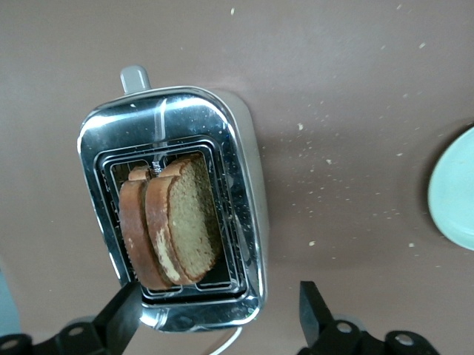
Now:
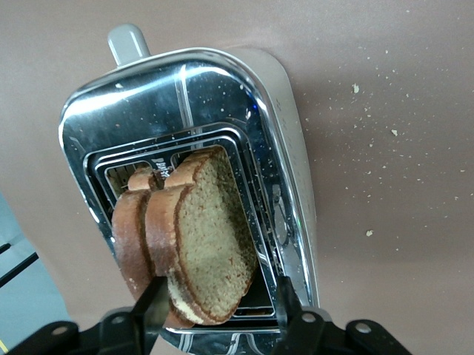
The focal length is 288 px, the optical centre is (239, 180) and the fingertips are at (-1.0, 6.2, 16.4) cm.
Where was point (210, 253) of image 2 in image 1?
[187, 228]
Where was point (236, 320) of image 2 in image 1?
[200, 294]
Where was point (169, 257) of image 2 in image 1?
[161, 221]
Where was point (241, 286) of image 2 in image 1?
[207, 261]
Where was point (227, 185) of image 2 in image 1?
[201, 184]
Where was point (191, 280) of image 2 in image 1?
[174, 241]
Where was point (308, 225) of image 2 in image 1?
[259, 217]
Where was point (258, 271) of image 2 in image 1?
[219, 255]
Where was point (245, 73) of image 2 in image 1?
[220, 105]
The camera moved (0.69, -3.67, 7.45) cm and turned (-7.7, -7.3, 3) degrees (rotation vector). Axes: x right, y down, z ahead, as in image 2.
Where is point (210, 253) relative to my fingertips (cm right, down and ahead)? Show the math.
Match in image 1: (187, 228)
Lens distortion: small
Without the rotation = (187, 228) rotated by (7.7, 7.3, -3) degrees = (226, 190)
Disparity in y = 190 - 253 = -63 px
Pixels from centre = 190 - 180 = 10 px
Depth = (focal length * move down - pixels from centre * move ahead) / disparity = (288 * (-3.67) - 10 * 7.45) / (-63) = (-1056.96 - 74.5) / (-63) = -1131.46 / (-63) = 18.0 cm
Right of the camera = (x - centre x) * depth / focal length = (210 - 239) * 18.0 / 288 = -1.8 cm
Down from the camera = (y - centre y) * depth / focal length = (253 - 180) * 18.0 / 288 = 4.6 cm
From the fingertips = (right, down, depth) - fingertips = (-1.8, 4.6, 18.0) - (-1.0, 6.2, 16.4) = (-0.8, -1.6, 1.6) cm
Would the fingertips close on that exact spot? no
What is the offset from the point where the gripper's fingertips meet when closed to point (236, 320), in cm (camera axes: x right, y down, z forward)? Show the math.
Match in image 1: (200, 294)
Lens distortion: small
Without the rotation = (200, 294) rotated by (7.7, 7.3, -3) degrees = (243, 251)
Disparity in y = 251 - 320 = -69 px
Pixels from centre = 251 - 180 = 71 px
Depth = (focal length * move down - pixels from centre * move ahead) / disparity = (288 * (-3.67) - 71 * 7.45) / (-69) = (-1056.96 - 528.95) / (-69) = -1585.91 / (-69) = 23.0 cm
Right of the camera = (x - centre x) * depth / focal length = (236 - 239) * 23.0 / 288 = -0.2 cm
Down from the camera = (y - centre y) * depth / focal length = (320 - 180) * 23.0 / 288 = 11.2 cm
From the fingertips = (right, down, depth) - fingertips = (-0.2, 11.2, 23.0) - (-1.0, 6.2, 16.4) = (0.8, 5.0, 6.6) cm
Would the fingertips close on that exact spot? no
